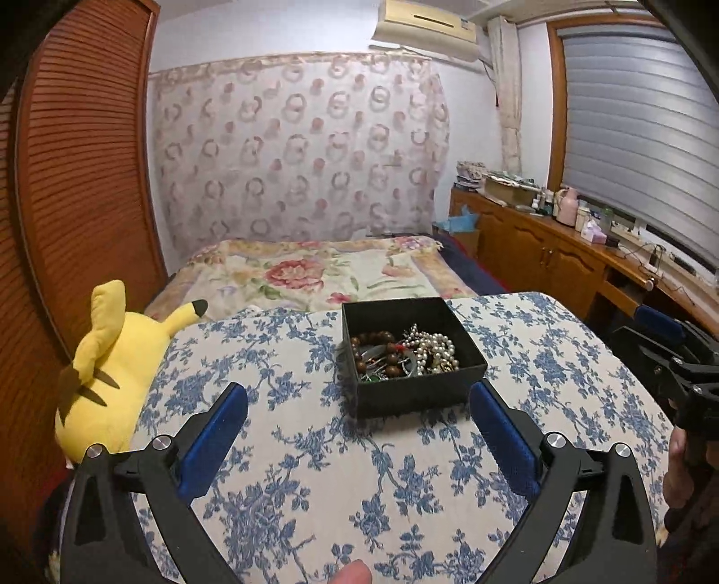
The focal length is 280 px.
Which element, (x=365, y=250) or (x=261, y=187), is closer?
(x=365, y=250)

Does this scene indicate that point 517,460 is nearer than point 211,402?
Yes

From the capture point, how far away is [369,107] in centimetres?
166.3

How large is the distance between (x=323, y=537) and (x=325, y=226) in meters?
2.118

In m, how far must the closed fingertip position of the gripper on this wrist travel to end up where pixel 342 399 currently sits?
0.160

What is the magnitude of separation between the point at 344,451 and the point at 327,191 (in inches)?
79.28

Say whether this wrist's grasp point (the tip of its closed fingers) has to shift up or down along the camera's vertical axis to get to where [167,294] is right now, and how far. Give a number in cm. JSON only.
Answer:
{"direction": "up", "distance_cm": 8.2}

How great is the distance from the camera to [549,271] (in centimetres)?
127.7

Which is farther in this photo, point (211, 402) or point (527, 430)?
point (211, 402)

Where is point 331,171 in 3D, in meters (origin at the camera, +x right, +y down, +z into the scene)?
(-0.207, -1.004, 1.883)

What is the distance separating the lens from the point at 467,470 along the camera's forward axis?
0.667 ft

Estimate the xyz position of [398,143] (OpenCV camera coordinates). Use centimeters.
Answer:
(30.4, -124.7, 184.5)

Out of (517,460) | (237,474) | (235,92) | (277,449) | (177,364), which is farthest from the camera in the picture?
(235,92)

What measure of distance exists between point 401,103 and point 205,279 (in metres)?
1.845

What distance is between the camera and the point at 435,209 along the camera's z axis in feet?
7.324

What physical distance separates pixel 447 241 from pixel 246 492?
151.7 cm

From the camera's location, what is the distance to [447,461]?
0.214 m

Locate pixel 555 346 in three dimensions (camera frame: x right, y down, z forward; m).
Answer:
(0.298, 0.061, 0.340)

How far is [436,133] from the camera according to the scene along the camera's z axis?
6.015 feet

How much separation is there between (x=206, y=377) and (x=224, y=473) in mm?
131

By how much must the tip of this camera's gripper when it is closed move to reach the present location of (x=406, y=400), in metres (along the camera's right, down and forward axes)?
(0.045, 0.054, 0.117)

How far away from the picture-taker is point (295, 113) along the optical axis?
159.4 centimetres

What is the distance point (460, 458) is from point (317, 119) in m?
2.104

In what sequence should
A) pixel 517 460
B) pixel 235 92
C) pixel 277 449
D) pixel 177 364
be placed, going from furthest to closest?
pixel 235 92 > pixel 177 364 > pixel 277 449 > pixel 517 460

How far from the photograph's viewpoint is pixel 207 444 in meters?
0.071

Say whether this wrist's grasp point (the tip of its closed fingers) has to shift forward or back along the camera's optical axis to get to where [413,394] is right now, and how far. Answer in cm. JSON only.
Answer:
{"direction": "forward", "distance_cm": 11.3}

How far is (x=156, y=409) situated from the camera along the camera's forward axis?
23.7 centimetres
